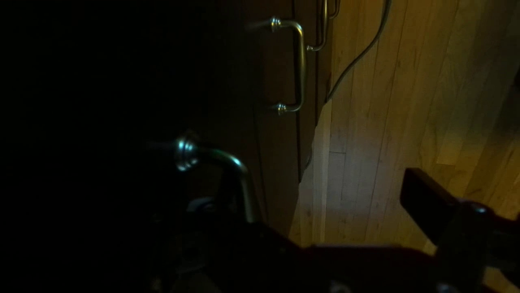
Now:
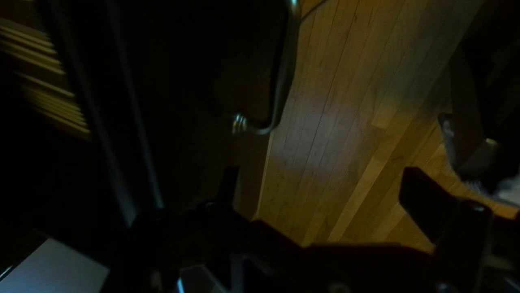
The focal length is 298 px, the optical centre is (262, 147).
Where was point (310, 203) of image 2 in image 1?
hidden
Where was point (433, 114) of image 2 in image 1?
[506, 138]
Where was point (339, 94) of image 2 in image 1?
[393, 140]
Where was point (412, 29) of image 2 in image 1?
[464, 62]
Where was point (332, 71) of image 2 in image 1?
[381, 119]
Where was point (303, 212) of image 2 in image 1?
hidden
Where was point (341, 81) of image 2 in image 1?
[393, 128]
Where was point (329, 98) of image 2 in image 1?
[383, 146]
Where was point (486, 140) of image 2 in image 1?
out of view
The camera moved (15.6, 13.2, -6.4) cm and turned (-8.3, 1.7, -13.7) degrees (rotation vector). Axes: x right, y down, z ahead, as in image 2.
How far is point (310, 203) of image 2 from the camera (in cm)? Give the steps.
In image 1: hidden, so can't triangulate
Depth by eye ≈ 160.6 cm
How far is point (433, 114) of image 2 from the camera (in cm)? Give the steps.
In image 1: (506, 138)
Lens distortion: small
Without the rotation = (506, 138) rotated by (8.3, -1.7, 13.7) degrees = (492, 152)
Parallax in x = 492 − 433 = 59 px
Pixels from centre = 492 − 262 = 230 px
Depth = (focal length × move right − pixels from centre × move ahead) / parallax = (298 × 15.6 − 230 × (-6.4)) / 59 = (4648.8 − (-1472)) / 59 = 6120.8 / 59 = 103.7 cm
